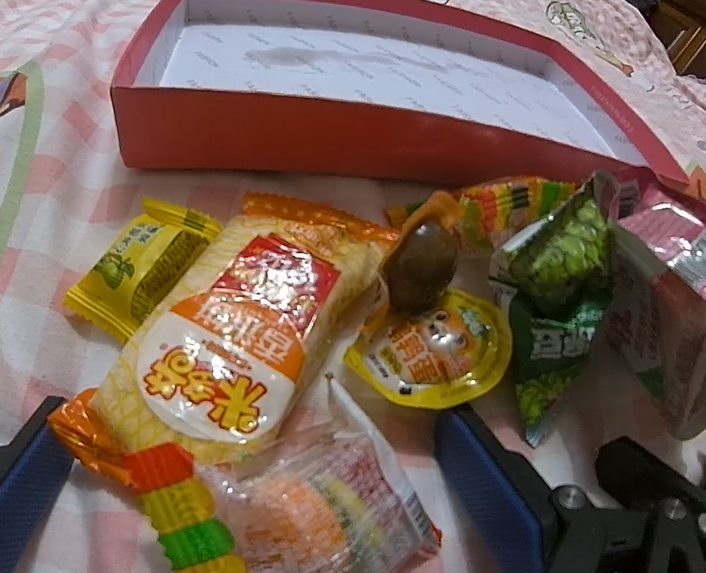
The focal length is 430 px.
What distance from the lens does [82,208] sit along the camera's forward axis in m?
0.12

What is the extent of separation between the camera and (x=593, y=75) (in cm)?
24.6

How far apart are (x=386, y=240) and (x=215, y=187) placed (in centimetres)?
6.1

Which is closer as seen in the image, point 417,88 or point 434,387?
point 434,387

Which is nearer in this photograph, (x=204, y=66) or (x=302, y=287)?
(x=302, y=287)

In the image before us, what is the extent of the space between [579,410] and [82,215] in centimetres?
17.3

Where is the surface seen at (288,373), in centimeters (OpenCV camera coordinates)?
(-1.3, 1.9, 9.0)

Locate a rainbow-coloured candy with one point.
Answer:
[203,546]

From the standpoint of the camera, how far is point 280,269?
0.10 metres

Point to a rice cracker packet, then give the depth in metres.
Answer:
(231, 335), 0.090 metres

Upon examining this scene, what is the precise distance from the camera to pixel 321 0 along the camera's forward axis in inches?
9.30

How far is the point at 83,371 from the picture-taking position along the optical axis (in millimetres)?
89

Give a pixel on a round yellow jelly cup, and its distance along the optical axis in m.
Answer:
(434, 357), 0.108 m

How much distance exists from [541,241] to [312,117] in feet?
0.26

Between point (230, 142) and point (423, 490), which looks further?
point (230, 142)

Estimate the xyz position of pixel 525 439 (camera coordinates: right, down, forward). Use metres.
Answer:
(0.052, 0.043, 0.113)

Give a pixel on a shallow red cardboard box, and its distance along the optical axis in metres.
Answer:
(314, 125), 0.133 metres

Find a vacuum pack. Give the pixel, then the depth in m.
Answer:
[421,258], 0.108 m

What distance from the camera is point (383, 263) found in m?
0.11

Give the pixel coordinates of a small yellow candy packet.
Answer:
[144, 266]

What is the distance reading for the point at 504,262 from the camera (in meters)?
0.11

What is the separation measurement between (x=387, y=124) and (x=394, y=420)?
9.2cm

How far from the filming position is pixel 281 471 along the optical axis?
0.221ft
